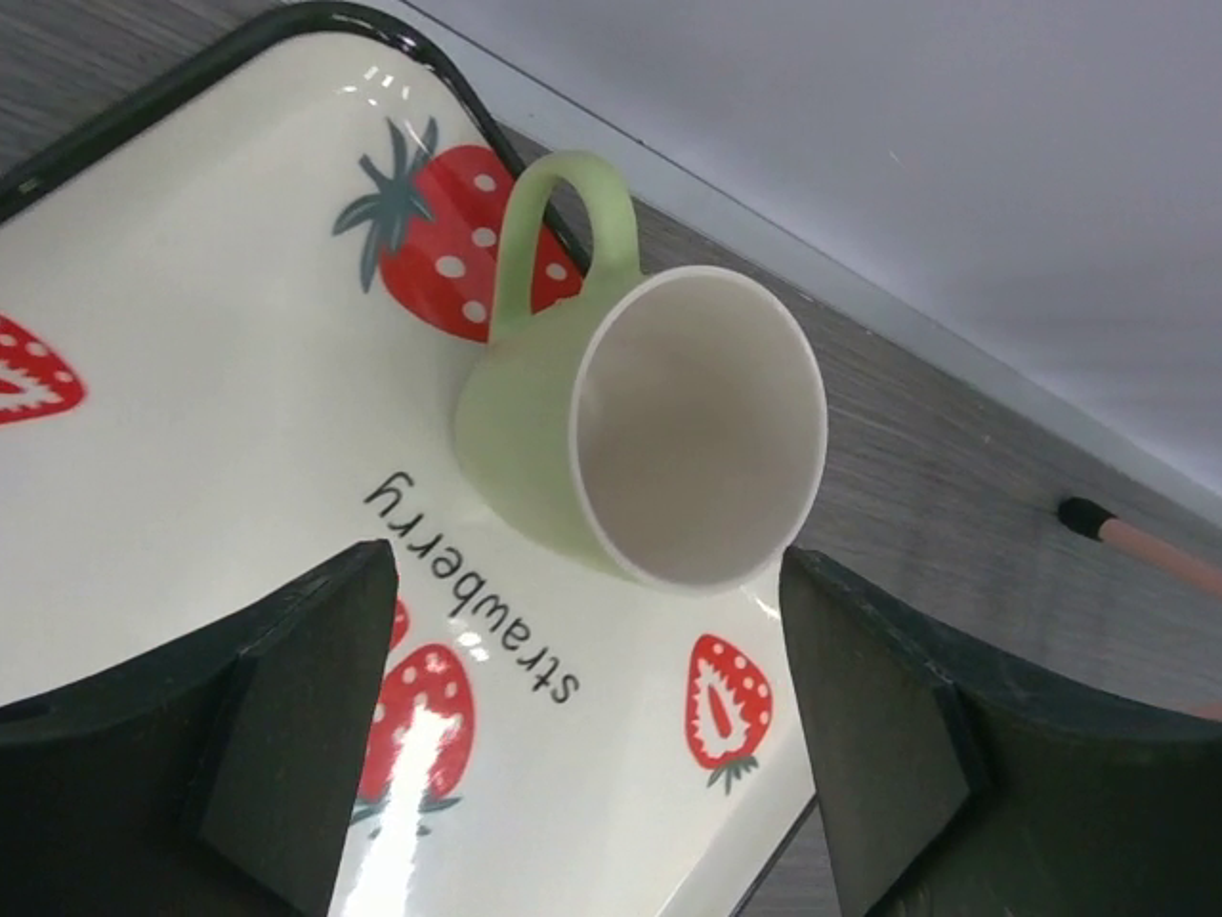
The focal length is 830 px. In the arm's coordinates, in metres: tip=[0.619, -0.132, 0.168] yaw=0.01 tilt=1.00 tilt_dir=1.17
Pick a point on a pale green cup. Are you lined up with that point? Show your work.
Pale green cup: pixel (642, 438)
Where the gripper would land if lowered vertically: (365, 521)
Error right in the image ~ 0.072 m
Error up in the image ~ 0.026 m
Image right, in the arm's axes = (cos(yaw), sin(yaw)) = (cos(0.01), sin(0.01)) = (1.000, 0.010)
Image up, in the arm's axes = (-sin(yaw), cos(yaw)) = (-0.010, 1.000)
Move = error right * image right + error up * image up = 0.072 * (1.000, 0.010) + 0.026 * (-0.010, 1.000) = (0.072, 0.027) m
Target = tip + move = (0.619, -0.132) + (0.072, 0.027) = (0.691, -0.105) m
Length of the move = sqrt(0.072**2 + 0.027**2) = 0.077 m
Lined up (within 0.02 m)? 0.077 >= 0.02, so no
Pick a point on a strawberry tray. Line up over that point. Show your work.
Strawberry tray: pixel (130, 377)
Where the gripper would land if lowered vertically: (365, 521)
Error right in the image ~ -0.067 m
Error up in the image ~ 0.042 m
Image right, in the arm's axes = (cos(yaw), sin(yaw)) = (cos(0.01), sin(0.01)) = (1.000, 0.010)
Image up, in the arm's axes = (-sin(yaw), cos(yaw)) = (-0.010, 1.000)
Move = error right * image right + error up * image up = -0.067 * (1.000, 0.010) + 0.042 * (-0.010, 1.000) = (-0.067, 0.041) m
Target = tip + move = (0.619, -0.132) + (-0.067, 0.041) = (0.552, -0.091) m
Length of the move = sqrt((-0.067)**2 + 0.041**2) = 0.079 m
Lined up already (within 0.02 m)? 0.079 >= 0.02, so no
